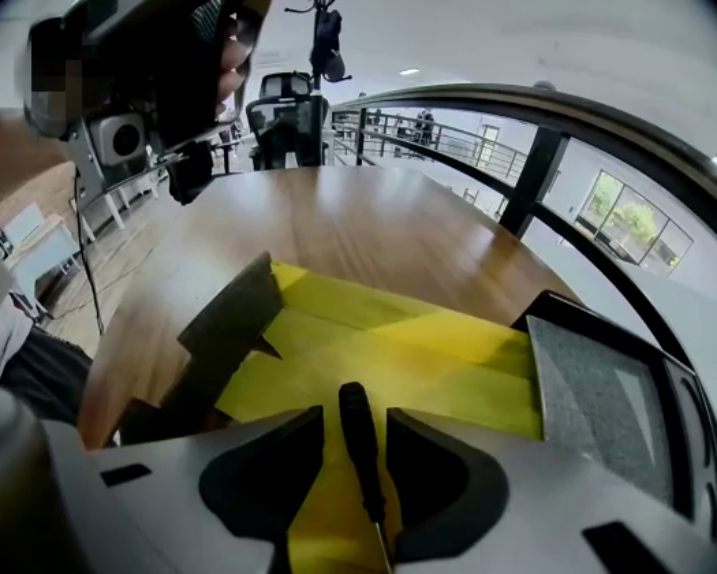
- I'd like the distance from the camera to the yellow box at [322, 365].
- It's about 13.3 cm away.
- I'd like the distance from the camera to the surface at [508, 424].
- It's about 10.4 cm away.
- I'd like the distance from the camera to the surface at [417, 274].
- It's about 21.7 cm away.
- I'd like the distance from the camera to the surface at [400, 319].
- It's about 13.5 cm away.
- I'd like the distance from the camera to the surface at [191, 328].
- It's about 8.8 cm away.
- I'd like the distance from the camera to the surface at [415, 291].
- It's about 19.6 cm away.
